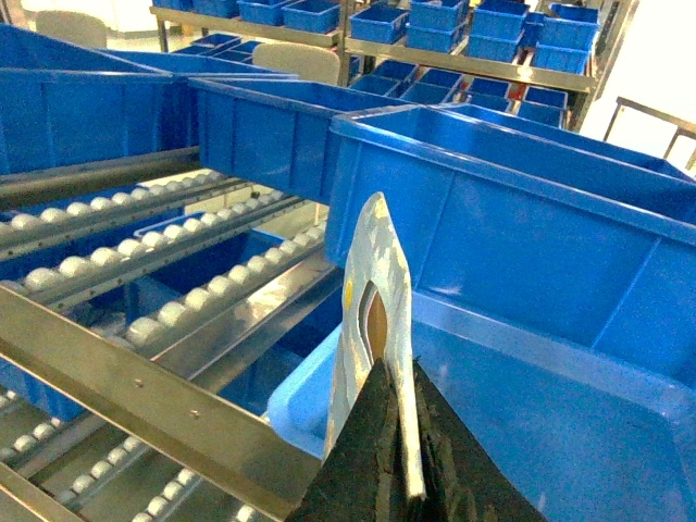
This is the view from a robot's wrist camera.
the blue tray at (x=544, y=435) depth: 14.5 in
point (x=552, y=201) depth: 14.9 in
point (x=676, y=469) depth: 14.1 in
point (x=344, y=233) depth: 18.0 in
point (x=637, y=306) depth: 15.3 in
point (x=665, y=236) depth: 14.2 in
